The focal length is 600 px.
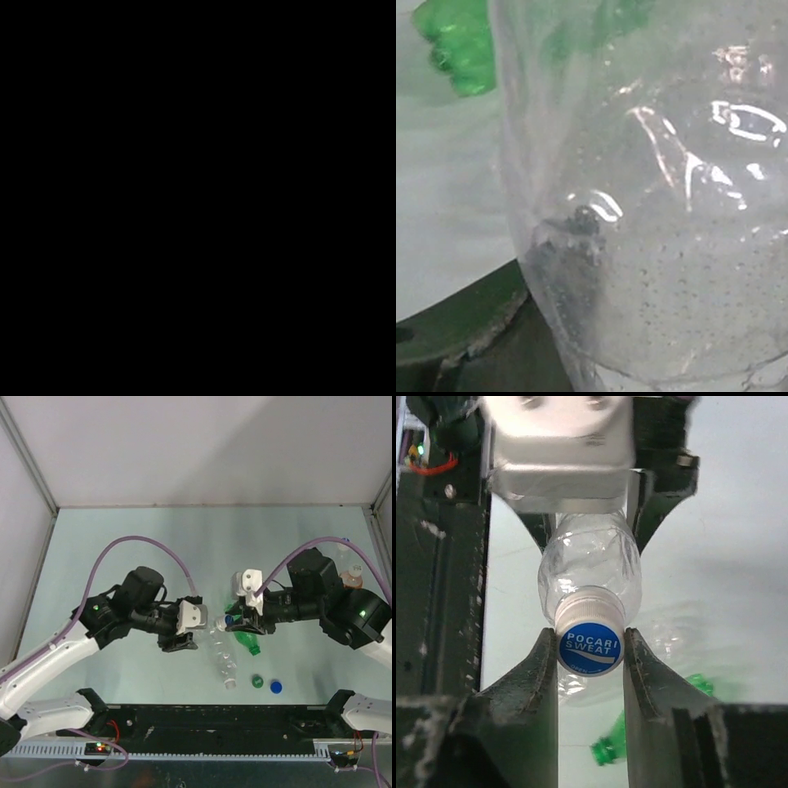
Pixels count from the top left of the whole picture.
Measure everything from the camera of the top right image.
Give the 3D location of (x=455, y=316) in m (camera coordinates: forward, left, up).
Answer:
(0.090, 0.018, -0.016)

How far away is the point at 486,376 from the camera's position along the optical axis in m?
0.08

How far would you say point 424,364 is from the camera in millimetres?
63

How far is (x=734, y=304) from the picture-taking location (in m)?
0.07

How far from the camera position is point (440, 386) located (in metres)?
0.07

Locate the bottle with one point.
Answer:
(706, 165)

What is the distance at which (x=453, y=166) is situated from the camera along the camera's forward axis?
1.280 ft

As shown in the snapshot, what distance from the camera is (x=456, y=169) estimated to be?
0.39m

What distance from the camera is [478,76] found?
33.5cm

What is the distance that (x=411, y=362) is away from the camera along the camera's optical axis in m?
0.06
